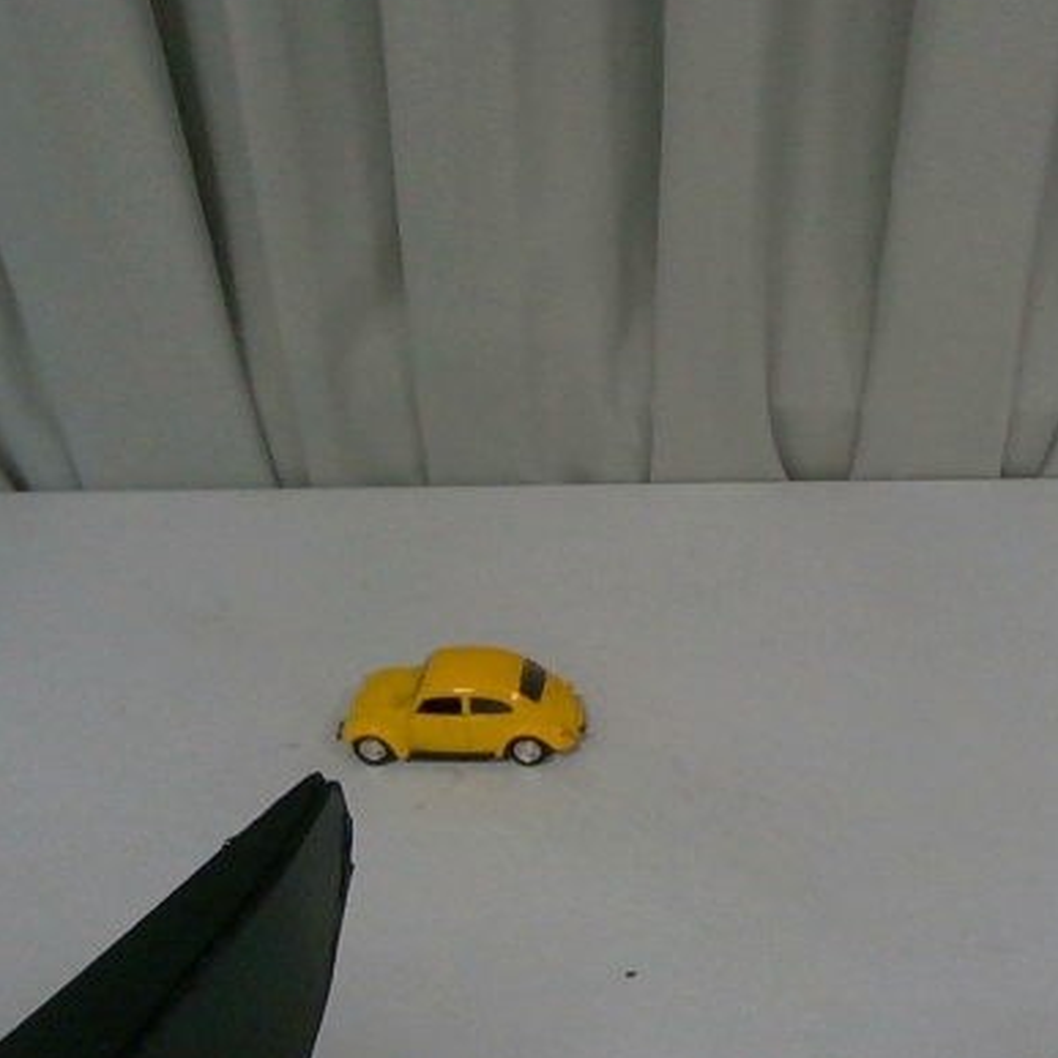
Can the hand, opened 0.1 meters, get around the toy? yes
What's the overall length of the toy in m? 0.100
